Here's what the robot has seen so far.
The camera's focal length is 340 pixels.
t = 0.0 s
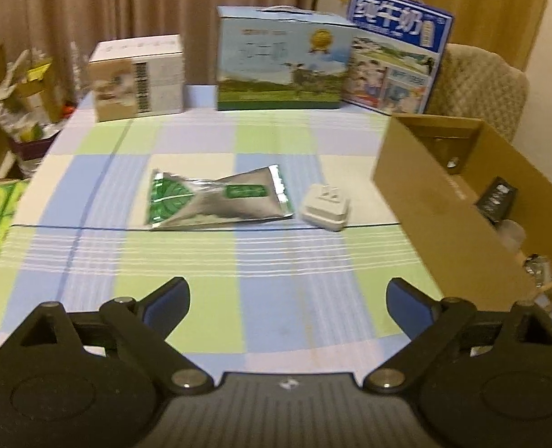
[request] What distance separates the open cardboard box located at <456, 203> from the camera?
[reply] Approximately 352 millimetres
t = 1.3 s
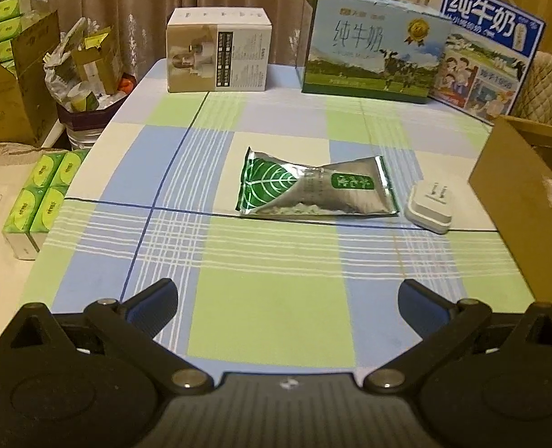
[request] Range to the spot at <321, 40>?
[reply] Approximately 525 millimetres
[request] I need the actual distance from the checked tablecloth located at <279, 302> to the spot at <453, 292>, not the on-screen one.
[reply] Approximately 194 millimetres
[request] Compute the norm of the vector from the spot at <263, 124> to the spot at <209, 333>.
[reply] Approximately 344 millimetres
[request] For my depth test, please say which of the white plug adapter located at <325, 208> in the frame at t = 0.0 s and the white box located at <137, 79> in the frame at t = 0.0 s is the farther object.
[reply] The white box
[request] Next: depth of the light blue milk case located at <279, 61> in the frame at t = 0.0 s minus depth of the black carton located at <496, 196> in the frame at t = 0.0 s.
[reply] Approximately 180 millimetres
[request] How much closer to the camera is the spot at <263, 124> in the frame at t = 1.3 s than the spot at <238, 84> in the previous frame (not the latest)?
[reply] 108 millimetres
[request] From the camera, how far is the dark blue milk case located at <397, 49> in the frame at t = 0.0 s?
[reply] Approximately 622 millimetres
